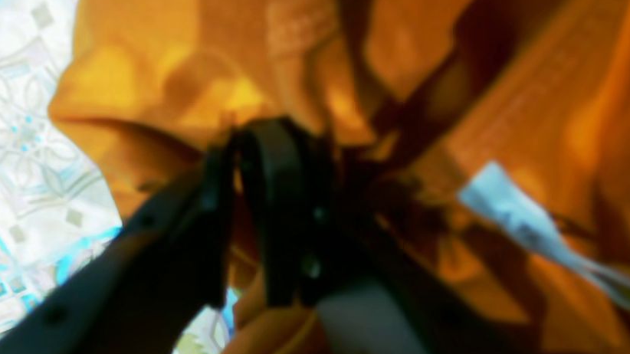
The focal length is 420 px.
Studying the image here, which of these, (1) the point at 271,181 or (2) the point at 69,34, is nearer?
(1) the point at 271,181

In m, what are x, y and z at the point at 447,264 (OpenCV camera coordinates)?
(0.038, 0.026, 0.127)

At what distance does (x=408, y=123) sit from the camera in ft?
0.392

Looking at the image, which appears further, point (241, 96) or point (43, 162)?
point (43, 162)

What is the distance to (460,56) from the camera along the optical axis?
11.4 cm

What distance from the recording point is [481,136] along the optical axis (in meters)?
0.114

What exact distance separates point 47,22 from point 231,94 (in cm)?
7.8

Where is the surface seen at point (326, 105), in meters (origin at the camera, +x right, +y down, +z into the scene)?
(0.003, -0.020, 0.116)

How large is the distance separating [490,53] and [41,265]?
18.8 centimetres

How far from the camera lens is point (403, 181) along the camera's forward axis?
0.399 feet

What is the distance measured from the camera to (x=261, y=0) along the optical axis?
11.4 centimetres

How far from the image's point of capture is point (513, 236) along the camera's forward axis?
0.122 m

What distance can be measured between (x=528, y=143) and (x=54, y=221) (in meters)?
0.171

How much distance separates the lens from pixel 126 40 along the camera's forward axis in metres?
0.122

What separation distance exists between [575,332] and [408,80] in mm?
86

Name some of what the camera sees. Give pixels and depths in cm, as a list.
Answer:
- orange shirt [195,6]: 11.7 cm

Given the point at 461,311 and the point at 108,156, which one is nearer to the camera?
the point at 461,311

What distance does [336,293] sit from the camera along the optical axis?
0.091 m
